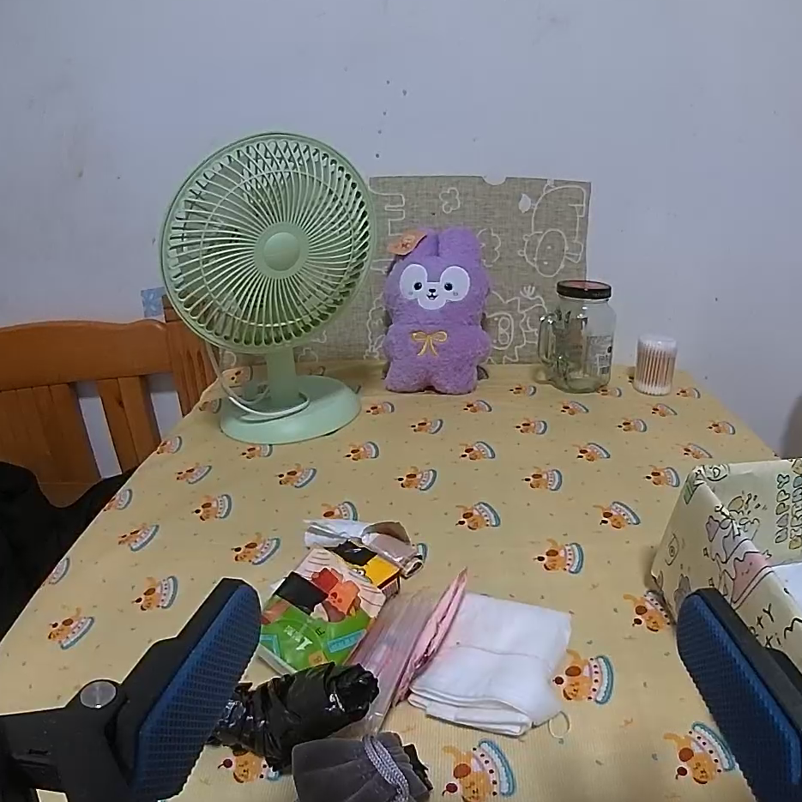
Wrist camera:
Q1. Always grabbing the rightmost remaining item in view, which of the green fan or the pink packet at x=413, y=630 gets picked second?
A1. the green fan

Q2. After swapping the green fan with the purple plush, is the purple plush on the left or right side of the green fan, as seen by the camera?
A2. left

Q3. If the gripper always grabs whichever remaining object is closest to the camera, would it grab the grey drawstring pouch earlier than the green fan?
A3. yes

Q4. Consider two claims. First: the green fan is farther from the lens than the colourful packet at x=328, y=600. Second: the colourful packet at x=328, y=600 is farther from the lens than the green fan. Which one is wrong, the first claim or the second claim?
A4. the second claim

